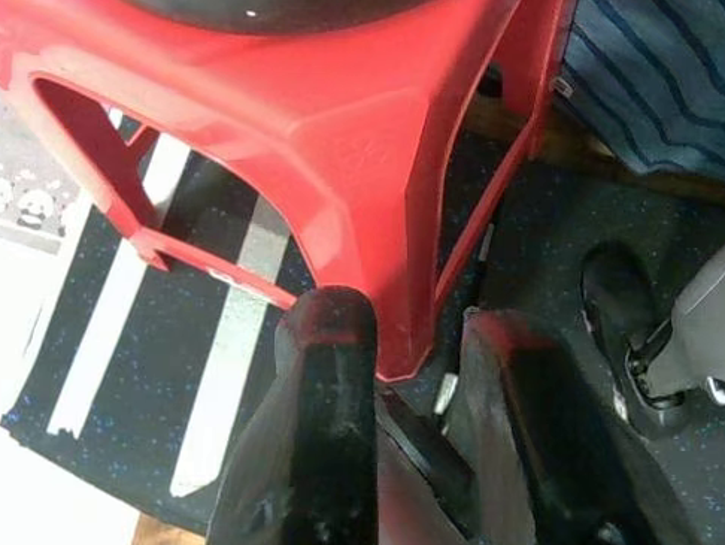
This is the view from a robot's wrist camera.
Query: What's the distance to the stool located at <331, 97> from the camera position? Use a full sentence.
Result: The stool located at <331, 97> lies at roughly 231 mm from the camera.
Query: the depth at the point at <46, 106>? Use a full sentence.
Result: The camera is separated from the point at <46, 106> by 361 mm.
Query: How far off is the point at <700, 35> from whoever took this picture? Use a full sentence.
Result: The camera is separated from the point at <700, 35> by 441 mm.
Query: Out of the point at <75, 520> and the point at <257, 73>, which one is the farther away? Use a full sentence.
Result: Of the point at <75, 520> and the point at <257, 73>, the more remote from the camera is the point at <75, 520>.
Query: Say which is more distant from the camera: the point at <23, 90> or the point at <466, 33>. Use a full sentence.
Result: Seen from the camera, of the point at <23, 90> and the point at <466, 33> the further one is the point at <23, 90>.
